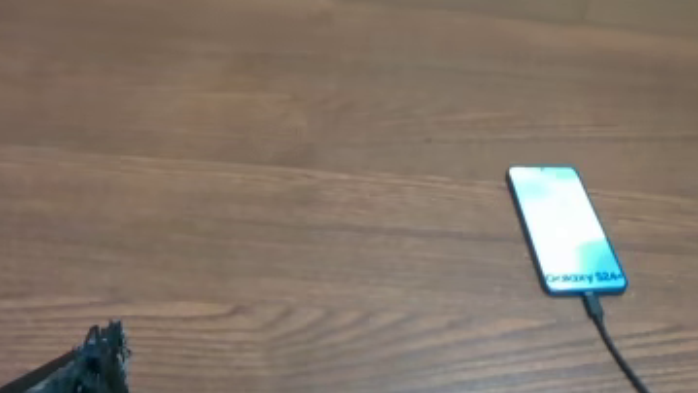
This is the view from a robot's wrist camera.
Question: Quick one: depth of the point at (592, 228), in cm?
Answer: about 57.1 centimetres

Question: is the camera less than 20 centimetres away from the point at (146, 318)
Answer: no

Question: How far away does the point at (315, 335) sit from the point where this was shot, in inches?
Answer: about 19.1 inches

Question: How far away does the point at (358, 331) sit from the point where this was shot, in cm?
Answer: about 48.8 centimetres

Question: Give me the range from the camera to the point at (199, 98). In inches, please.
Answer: about 27.2 inches

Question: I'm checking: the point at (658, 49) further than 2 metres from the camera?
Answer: no

